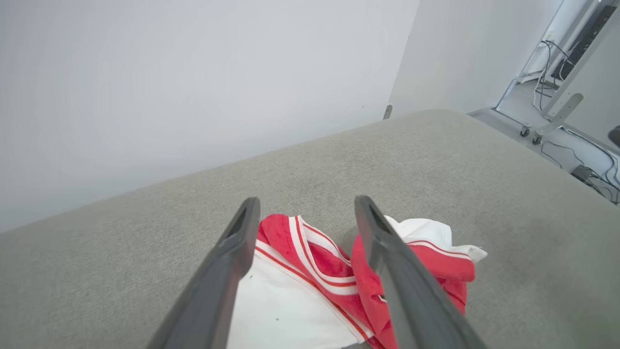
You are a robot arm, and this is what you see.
### The spot at pixel [329, 277] and the spot at pixel [140, 91]: which is further from the camera?
the spot at pixel [140, 91]

### So which is further, the spot at pixel [102, 254] or the spot at pixel [206, 98]?
the spot at pixel [206, 98]

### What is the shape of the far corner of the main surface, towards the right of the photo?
Rounded

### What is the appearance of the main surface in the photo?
It is a flat, grey surface with a finely speckled texture.

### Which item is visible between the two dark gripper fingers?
A red and white garment

### Distance of the garment at pixel [310, 286] from the lens? Use centimetres. Round it.
~25 cm

